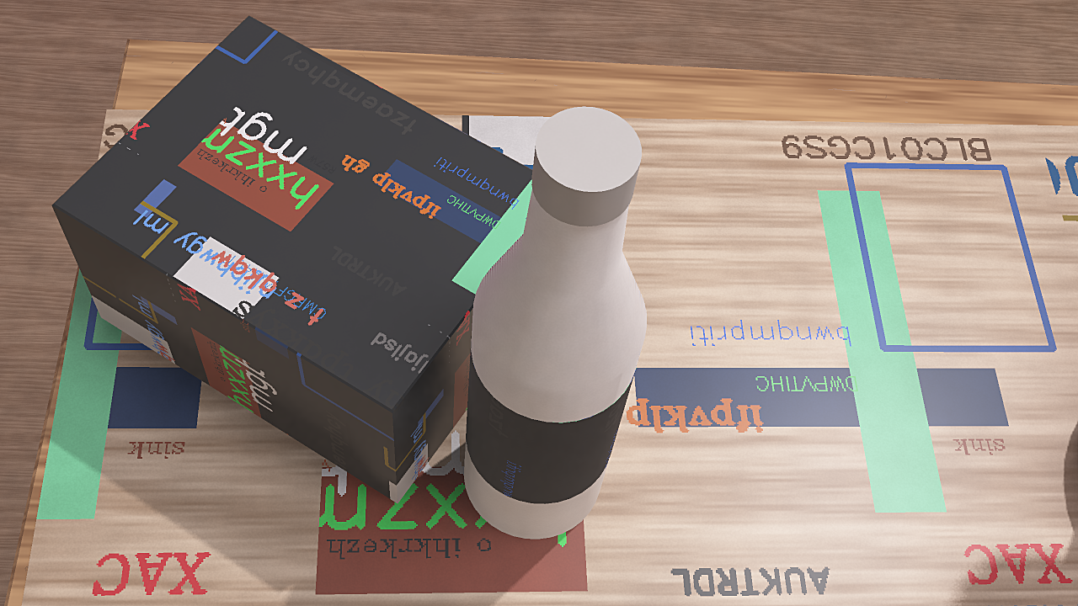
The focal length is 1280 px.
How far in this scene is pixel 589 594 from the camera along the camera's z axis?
53.3cm

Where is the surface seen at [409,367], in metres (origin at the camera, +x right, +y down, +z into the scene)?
(-0.048, 0.024, 0.479)

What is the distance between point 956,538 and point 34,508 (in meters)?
0.39

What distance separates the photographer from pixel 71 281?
1.51 meters

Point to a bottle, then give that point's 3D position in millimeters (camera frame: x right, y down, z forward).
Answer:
[557,334], at (6, 10, 409)

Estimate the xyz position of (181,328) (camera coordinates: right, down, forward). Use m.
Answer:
(-0.148, 0.011, 0.530)

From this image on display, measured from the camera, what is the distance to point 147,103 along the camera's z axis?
0.65 metres

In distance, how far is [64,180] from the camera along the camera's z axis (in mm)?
1583

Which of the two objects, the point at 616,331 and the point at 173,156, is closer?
the point at 616,331

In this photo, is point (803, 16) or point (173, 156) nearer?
point (173, 156)

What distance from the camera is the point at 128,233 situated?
1.641 ft

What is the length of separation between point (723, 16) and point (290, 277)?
1411 millimetres

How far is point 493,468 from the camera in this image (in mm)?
495

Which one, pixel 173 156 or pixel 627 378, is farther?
pixel 173 156

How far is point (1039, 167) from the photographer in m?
0.67

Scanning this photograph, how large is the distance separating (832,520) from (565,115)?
27.0 centimetres

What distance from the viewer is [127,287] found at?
52.9 cm

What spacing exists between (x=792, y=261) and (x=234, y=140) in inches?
10.68
